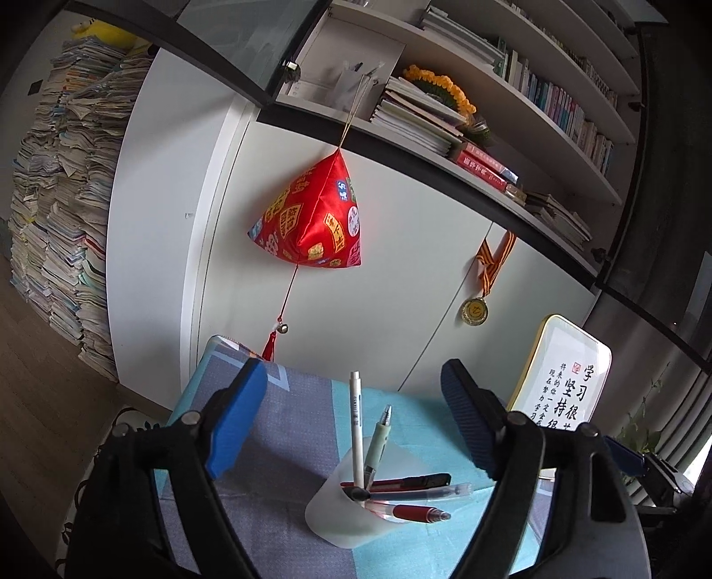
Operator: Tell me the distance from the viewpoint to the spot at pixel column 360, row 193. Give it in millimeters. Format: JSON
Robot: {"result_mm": 471}
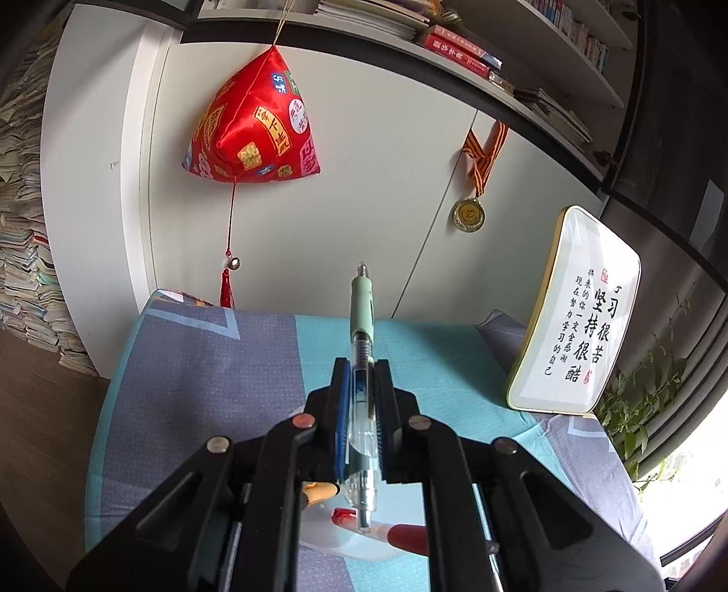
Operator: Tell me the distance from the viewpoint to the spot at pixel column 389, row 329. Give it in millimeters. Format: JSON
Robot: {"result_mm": 328}
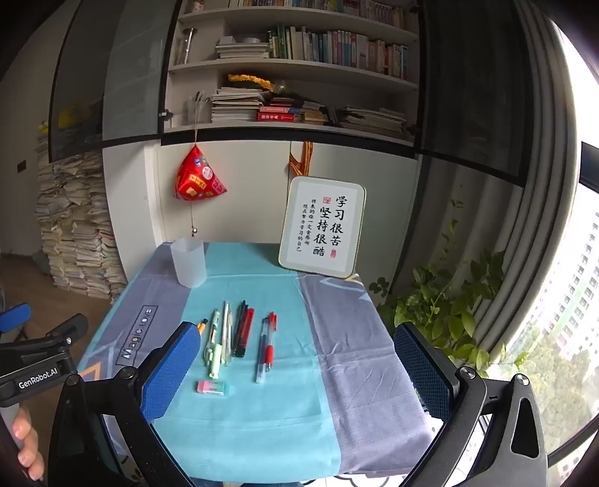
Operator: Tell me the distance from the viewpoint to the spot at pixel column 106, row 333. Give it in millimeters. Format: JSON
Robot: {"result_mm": 317}
